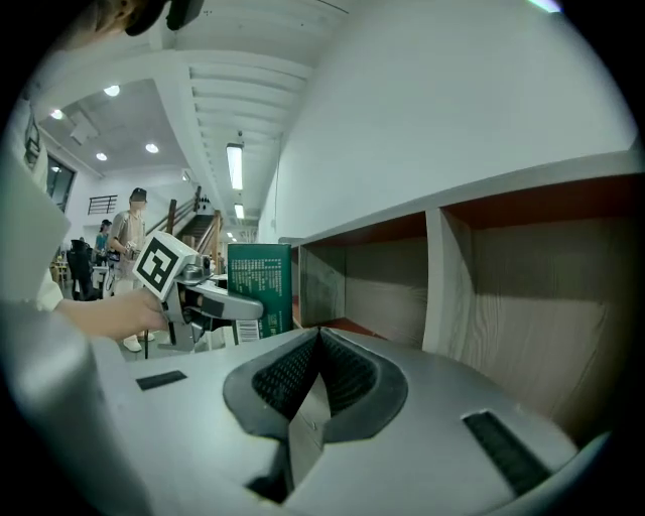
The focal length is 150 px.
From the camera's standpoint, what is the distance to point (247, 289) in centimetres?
17.7

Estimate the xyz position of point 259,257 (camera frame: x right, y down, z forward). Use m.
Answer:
(-0.080, 0.003, 0.183)

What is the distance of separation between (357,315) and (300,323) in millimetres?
147

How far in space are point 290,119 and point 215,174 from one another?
6.705 ft

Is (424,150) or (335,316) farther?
(335,316)

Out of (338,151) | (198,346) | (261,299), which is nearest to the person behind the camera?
(261,299)

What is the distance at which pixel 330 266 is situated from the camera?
16.09 inches

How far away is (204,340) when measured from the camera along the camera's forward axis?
134.5 cm

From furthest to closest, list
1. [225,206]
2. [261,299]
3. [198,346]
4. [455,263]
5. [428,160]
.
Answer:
1. [225,206]
2. [198,346]
3. [428,160]
4. [261,299]
5. [455,263]

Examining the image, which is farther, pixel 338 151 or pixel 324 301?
pixel 338 151

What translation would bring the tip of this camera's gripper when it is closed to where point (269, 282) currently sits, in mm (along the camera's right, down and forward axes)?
(-61, -18, 80)

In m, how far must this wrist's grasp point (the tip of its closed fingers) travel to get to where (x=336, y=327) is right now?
0.290

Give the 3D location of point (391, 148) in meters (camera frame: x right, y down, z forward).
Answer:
(0.156, -0.243, 0.287)

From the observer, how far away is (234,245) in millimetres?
174

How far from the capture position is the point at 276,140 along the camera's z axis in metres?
1.785

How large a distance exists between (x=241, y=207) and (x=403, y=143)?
393.5 centimetres

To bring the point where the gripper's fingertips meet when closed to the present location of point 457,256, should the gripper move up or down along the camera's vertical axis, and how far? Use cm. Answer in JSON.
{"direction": "up", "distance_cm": 5.2}

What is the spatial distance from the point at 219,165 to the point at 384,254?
3087 mm

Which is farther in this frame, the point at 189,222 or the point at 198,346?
the point at 189,222

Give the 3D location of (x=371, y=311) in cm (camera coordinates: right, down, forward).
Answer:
(11.3, 13.2, 33.4)

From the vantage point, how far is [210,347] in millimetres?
1087

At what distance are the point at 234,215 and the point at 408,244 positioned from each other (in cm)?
516.2

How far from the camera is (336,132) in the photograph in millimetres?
506

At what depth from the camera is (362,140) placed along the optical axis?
37.4cm

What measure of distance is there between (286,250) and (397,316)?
244 mm

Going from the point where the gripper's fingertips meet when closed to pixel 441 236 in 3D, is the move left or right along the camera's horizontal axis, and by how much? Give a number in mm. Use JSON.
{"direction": "right", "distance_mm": 94}

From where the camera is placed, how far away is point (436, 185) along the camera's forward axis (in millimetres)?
206
